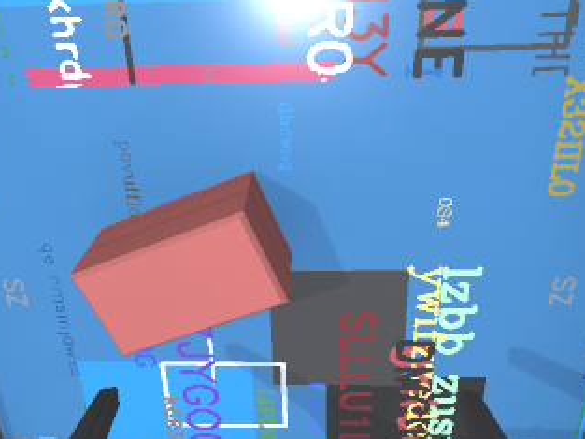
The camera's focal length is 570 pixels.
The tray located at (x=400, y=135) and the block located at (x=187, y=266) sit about 63 millimeters from each other.
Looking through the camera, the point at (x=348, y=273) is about 168 millimeters away.
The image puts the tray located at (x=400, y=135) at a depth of 149 millimeters.
